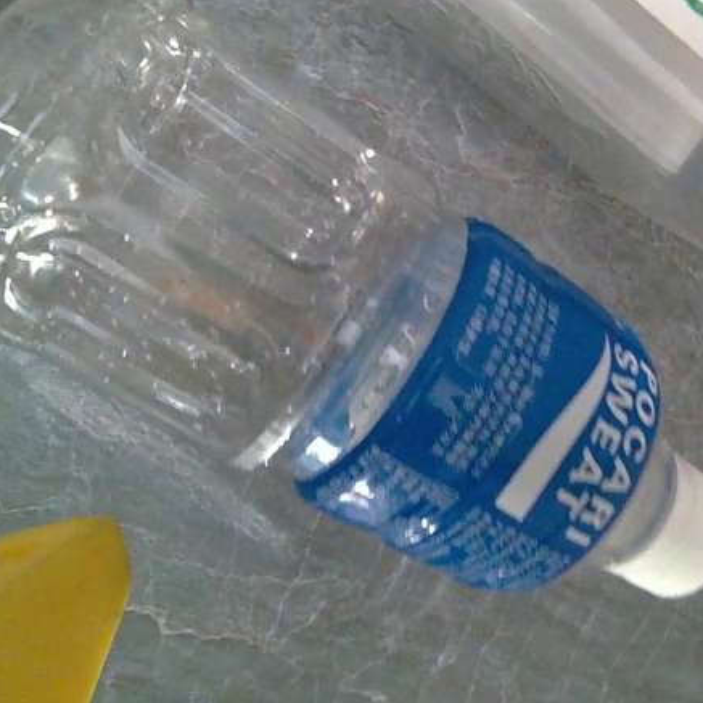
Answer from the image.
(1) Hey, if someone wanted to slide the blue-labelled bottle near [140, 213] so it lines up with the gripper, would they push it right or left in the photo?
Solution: right
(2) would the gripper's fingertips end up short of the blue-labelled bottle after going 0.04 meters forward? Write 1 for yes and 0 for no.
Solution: 1
